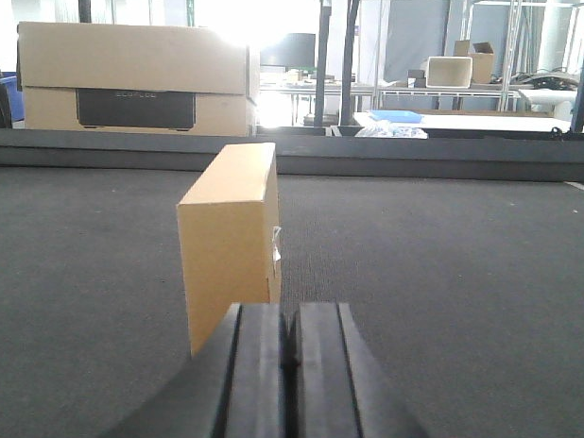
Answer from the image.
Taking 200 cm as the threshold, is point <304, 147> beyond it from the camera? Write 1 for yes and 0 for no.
0
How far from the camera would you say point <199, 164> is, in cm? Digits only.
99.4
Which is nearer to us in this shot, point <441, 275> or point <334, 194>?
point <441, 275>
